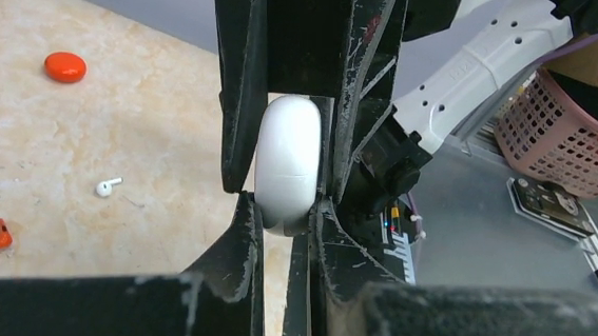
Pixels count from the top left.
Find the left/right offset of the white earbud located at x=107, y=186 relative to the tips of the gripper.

Left: 7.7 inches.

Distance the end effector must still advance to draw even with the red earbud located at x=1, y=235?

3.5 inches.

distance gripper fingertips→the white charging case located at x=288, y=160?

1.2 inches.

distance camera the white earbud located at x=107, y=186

17.3 inches.

